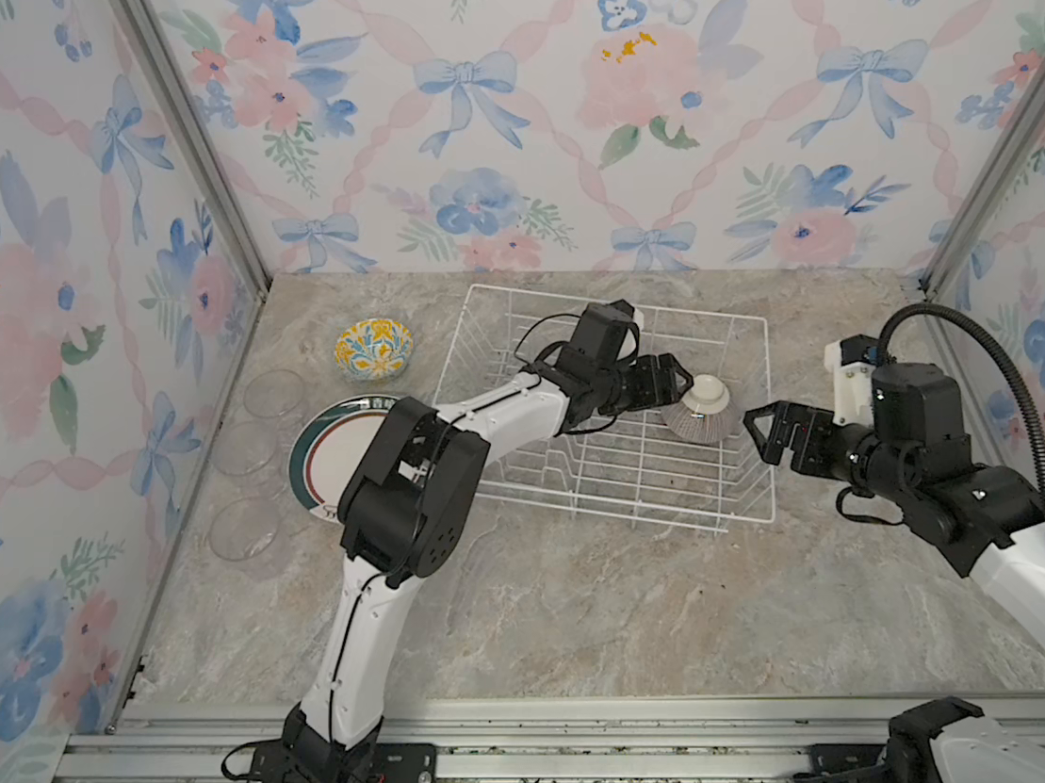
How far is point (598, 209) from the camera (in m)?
1.146
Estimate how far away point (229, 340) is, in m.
1.176
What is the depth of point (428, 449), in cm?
61.9
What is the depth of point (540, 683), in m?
0.822
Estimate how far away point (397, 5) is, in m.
0.902
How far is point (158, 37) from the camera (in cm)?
90.2
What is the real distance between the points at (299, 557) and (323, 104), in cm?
62.7
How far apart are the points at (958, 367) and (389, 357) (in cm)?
92.5
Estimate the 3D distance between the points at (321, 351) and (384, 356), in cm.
10.7
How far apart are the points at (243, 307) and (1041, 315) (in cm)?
125.3
